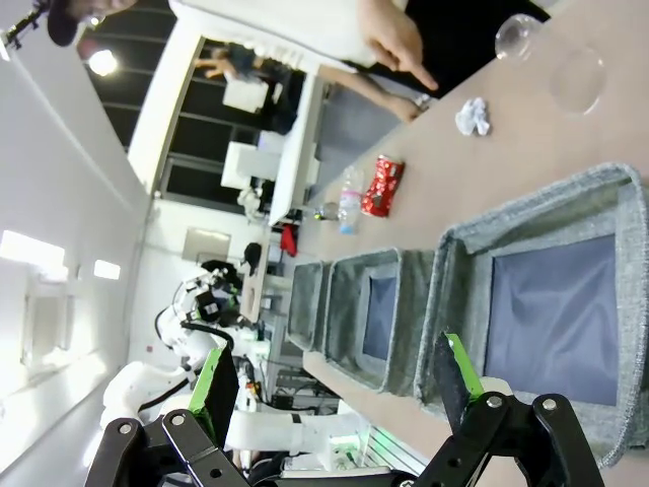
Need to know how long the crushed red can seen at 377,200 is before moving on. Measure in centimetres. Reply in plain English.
Measured end to end, the crushed red can seen at 377,200 is approximately 12.1 cm.
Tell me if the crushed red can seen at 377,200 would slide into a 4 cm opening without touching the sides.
no
